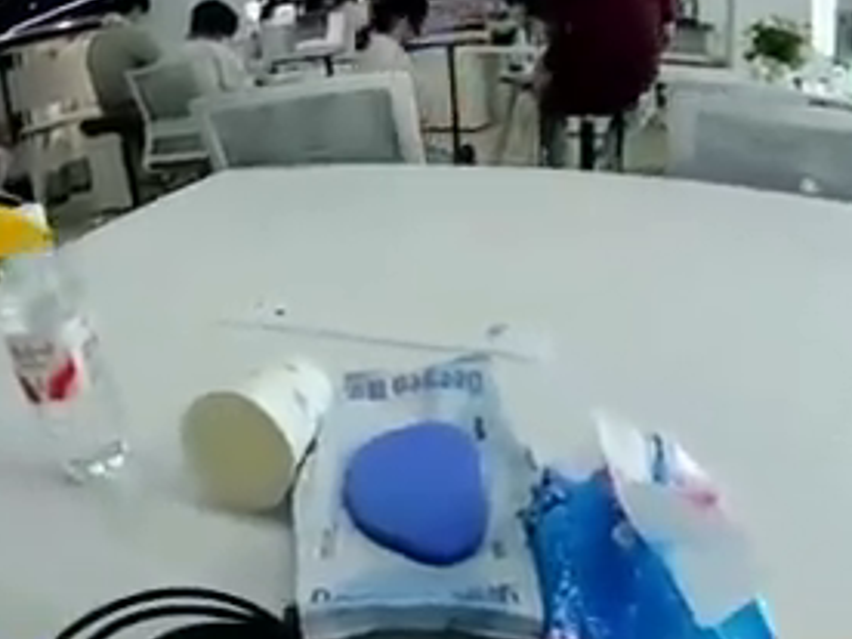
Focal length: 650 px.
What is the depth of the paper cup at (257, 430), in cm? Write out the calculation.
Real span ≈ 6.7 cm
Edge pixels: (196, 402), (305, 452)
Span in the image = √((305 - 196)² + (452 - 402)²) = 120 px
Distance = focal length · real span / span in the image = 650 · 6.7 / 120 = 36.3 cm
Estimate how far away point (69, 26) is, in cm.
465.8
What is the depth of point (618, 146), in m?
2.648
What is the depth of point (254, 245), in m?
0.789
